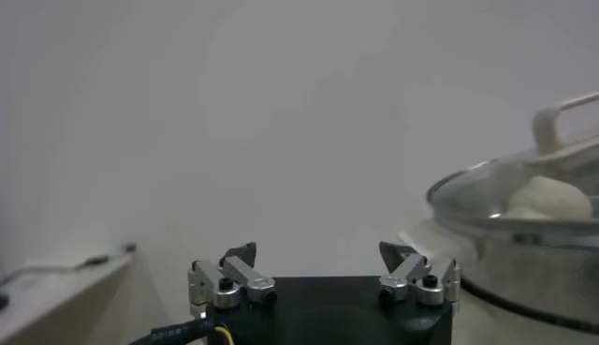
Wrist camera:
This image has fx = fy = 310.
How far off is the surface at (66,154) from whoever took this picture? Answer: Roughly 59.0 centimetres from the viewpoint.
What distance is the surface at (494,251) from the camera at? Answer: 22.0 centimetres, roughly.
Please report the distance between the lens and the surface at (123,247). Answer: It's 59.9 centimetres away.
In three-dimensional space, how far apart are the surface at (494,251) and the surface at (512,29)? Answer: Best guess: 52.4 centimetres.
